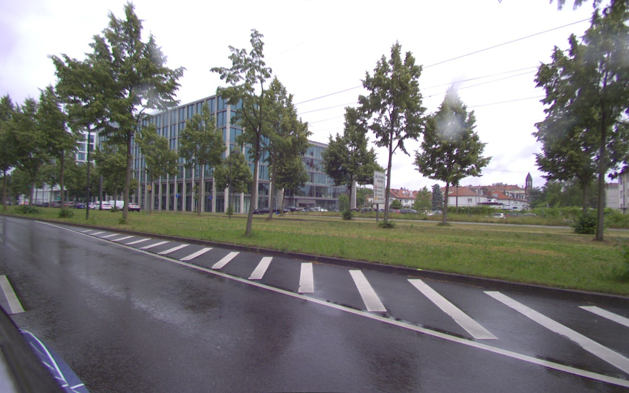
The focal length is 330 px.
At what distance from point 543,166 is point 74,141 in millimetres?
35999

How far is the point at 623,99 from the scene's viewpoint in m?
12.7

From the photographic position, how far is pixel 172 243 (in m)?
11.1

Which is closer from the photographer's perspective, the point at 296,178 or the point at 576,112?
the point at 576,112

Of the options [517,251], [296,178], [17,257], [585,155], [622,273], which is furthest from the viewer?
[296,178]

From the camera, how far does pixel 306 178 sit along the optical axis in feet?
137

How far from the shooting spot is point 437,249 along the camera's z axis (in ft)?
29.8

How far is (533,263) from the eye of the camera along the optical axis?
23.7 feet

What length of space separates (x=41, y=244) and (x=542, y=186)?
81471 millimetres

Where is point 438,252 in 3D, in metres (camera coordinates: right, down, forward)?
(3.27, 1.41, 8.30)

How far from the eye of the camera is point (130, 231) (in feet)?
45.5

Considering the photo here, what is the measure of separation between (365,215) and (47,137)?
34928 mm

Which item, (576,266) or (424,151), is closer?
(576,266)

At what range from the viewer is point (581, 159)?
73.4 feet

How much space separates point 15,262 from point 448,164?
29638 mm

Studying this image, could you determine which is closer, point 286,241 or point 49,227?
point 286,241

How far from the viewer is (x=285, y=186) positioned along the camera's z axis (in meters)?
39.2

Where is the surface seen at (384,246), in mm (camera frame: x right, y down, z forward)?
(2232, 1476, 9802)

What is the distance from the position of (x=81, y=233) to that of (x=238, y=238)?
8150mm

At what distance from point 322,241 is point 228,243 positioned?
9.58ft

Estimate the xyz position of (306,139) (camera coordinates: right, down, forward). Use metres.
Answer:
(-0.22, -4.21, 25.17)

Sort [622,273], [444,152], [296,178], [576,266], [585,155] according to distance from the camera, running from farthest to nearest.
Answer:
1. [296,178]
2. [444,152]
3. [585,155]
4. [576,266]
5. [622,273]

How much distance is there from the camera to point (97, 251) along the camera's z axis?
361 inches
